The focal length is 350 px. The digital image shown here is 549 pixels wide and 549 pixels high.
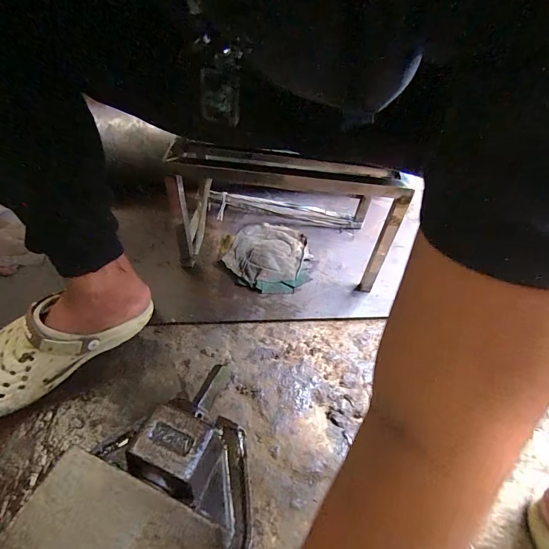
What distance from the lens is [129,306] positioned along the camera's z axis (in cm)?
51.0

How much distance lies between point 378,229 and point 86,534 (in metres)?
0.72

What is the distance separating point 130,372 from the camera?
517 millimetres

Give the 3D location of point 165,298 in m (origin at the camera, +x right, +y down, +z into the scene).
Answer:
(-0.188, 0.042, 0.611)

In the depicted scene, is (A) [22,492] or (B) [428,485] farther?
(A) [22,492]

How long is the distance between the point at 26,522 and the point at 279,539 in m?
0.25

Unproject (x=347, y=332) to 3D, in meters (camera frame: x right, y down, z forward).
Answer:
(0.123, 0.098, 0.596)

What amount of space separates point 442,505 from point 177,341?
46.2cm

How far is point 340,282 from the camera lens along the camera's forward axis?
26.11 inches

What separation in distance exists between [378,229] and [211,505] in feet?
2.07

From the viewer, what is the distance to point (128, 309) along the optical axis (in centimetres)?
50.9

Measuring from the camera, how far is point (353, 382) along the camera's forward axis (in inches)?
21.11

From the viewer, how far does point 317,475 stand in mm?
445

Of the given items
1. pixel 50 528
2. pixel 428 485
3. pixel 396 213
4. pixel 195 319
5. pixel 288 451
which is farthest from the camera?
pixel 195 319

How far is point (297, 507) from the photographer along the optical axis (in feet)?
1.38

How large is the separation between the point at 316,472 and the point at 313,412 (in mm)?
76

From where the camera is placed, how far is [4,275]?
62.5 cm

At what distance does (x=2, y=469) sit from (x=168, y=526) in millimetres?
271

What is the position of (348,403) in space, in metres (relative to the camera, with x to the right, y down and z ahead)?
(0.107, 0.187, 0.510)

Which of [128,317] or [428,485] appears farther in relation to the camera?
[128,317]

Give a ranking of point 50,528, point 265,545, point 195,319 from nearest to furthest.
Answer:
1. point 50,528
2. point 265,545
3. point 195,319

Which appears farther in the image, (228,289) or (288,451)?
(228,289)

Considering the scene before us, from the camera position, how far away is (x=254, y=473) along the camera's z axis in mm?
446
